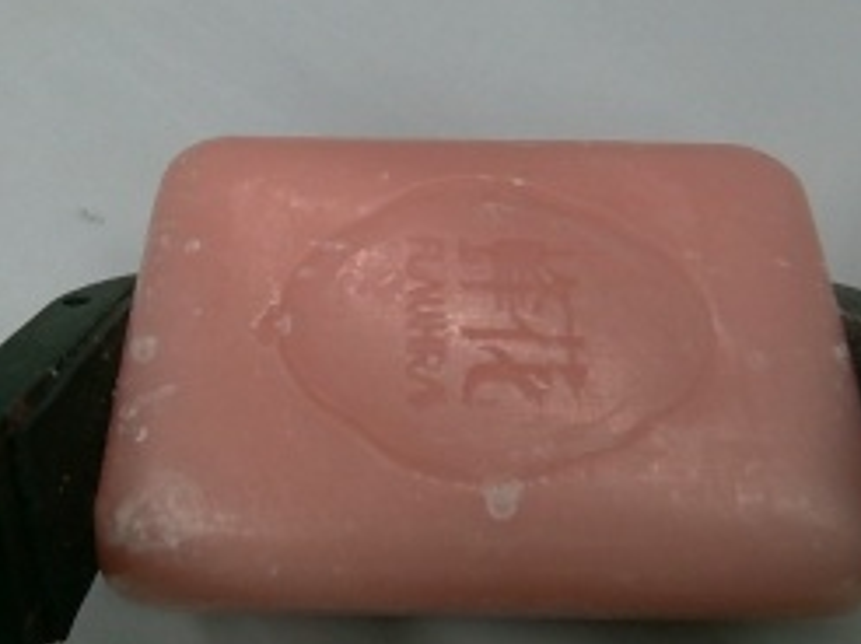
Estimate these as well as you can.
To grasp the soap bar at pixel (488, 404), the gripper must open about 4.7 cm.
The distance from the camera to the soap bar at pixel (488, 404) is 7.0 cm.
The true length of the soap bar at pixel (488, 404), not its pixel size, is 7.1 cm.
